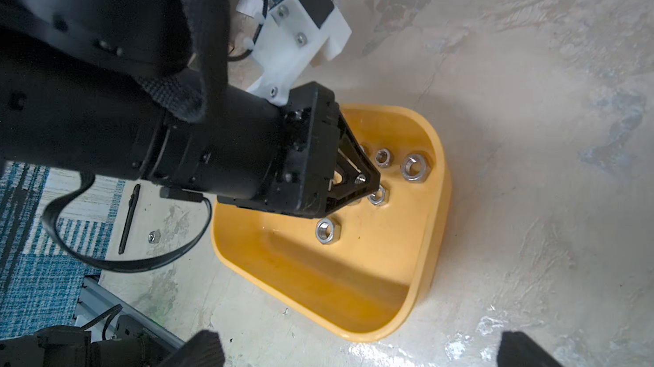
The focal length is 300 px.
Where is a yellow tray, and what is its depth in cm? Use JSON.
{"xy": [357, 282], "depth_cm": 29.0}
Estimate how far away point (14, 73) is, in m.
0.093
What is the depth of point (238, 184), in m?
0.154
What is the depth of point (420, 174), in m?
0.268
